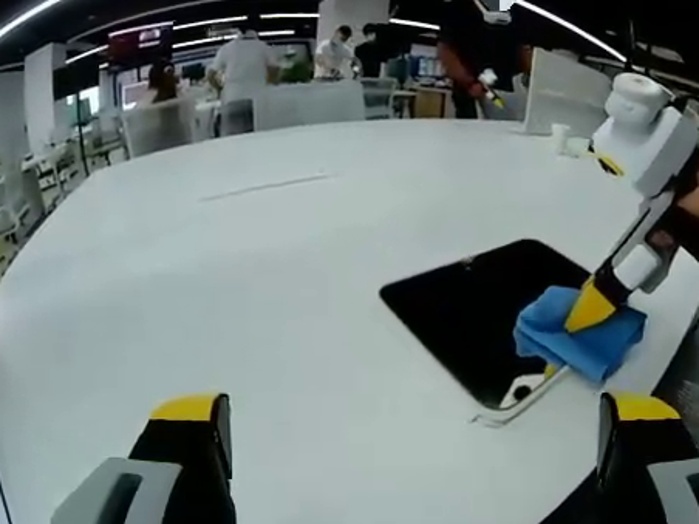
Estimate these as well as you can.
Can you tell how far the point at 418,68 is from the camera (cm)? 475.3
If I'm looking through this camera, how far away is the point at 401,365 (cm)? 25.1
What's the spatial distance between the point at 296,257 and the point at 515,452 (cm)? 31.9
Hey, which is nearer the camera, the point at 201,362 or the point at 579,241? point at 201,362
